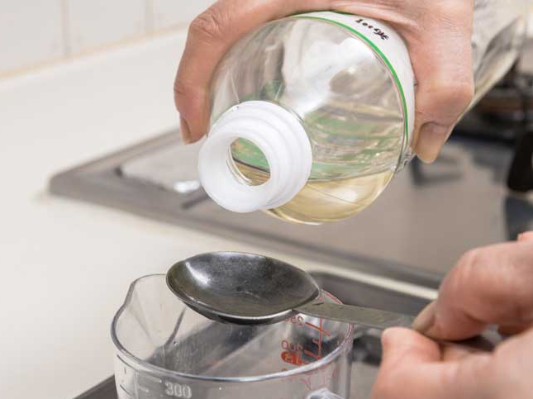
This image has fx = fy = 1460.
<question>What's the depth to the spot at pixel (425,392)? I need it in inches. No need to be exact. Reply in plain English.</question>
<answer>Seen from the camera, the spot at pixel (425,392) lies at a depth of 15 in.</answer>
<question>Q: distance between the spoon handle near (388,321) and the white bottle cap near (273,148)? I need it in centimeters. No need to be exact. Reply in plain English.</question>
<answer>The white bottle cap near (273,148) lies at a distance from the spoon handle near (388,321) of about 6 cm.</answer>
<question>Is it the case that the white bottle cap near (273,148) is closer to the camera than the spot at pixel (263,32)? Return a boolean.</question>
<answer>True</answer>
